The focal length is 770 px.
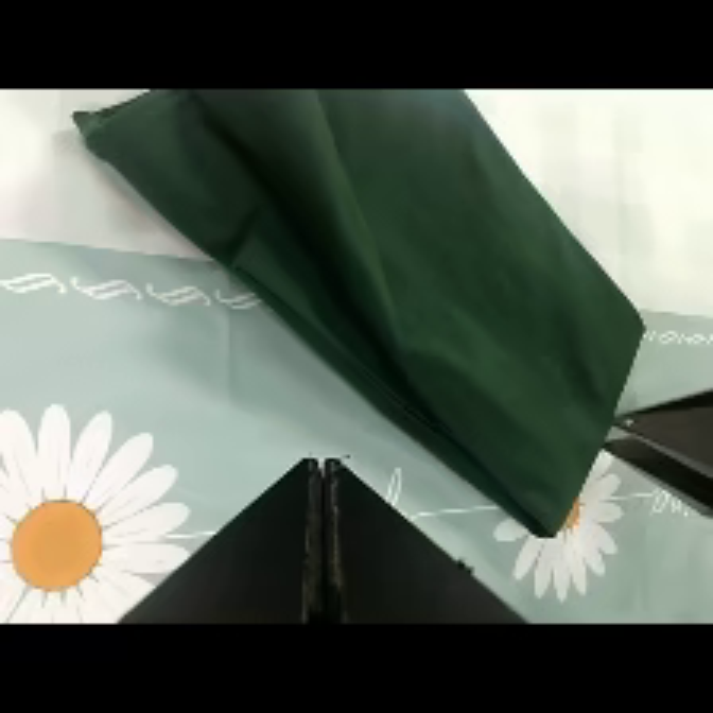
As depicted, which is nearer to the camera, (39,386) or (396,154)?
(39,386)

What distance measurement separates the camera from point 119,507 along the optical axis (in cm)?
33.9

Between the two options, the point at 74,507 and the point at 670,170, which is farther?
the point at 670,170

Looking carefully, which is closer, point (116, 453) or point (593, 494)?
point (116, 453)

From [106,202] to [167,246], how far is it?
3.4 centimetres

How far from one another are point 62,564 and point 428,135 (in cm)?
30.9

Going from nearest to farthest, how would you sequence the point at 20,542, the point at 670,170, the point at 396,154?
the point at 20,542 → the point at 396,154 → the point at 670,170

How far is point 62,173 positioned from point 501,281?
264 millimetres

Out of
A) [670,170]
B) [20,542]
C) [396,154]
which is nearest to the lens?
[20,542]

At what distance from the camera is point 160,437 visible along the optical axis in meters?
0.353

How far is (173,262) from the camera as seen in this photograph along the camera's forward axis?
36.6 centimetres

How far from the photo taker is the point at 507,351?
0.471 meters

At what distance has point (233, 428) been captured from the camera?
1.224 feet

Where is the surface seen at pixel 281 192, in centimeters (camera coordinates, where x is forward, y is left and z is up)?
(39.3, 2.6, 9.1)

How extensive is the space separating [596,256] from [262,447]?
28.8 cm

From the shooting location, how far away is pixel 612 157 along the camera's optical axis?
549 mm

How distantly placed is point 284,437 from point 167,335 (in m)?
0.078

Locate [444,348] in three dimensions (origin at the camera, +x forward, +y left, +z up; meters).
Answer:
(0.443, -0.065, 0.012)

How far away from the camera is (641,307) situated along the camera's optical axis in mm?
547

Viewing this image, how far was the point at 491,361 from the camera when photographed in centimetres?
46.3

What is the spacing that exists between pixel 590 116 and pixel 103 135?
0.353m

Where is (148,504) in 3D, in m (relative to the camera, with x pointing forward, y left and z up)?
(0.346, 0.083, -0.061)

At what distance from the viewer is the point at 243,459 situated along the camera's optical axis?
1.226 feet
